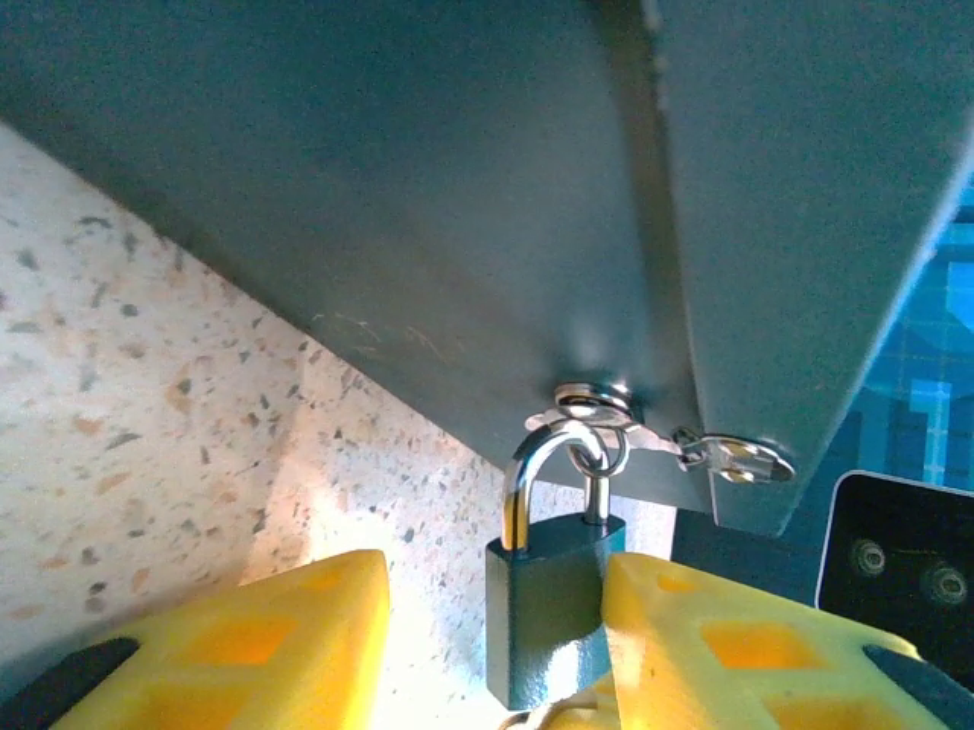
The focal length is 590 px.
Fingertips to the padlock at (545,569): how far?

0.010 metres

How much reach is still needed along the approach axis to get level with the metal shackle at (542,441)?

0.005 metres

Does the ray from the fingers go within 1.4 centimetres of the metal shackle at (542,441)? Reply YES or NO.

NO

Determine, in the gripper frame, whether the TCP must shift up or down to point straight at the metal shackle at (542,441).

up

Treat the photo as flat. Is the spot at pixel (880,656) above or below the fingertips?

below

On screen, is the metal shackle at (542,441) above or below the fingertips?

above

